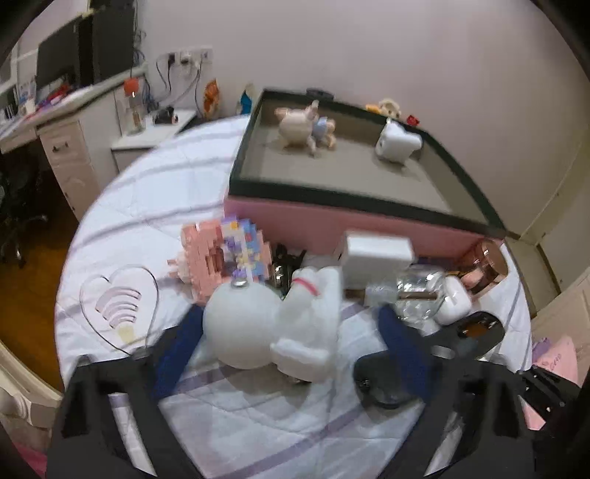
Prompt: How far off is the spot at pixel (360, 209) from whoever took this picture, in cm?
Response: Maybe 13.8 centimeters.

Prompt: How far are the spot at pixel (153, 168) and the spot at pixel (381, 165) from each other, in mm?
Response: approx 283 millimeters

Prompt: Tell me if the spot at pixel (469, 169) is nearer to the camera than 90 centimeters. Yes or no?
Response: no

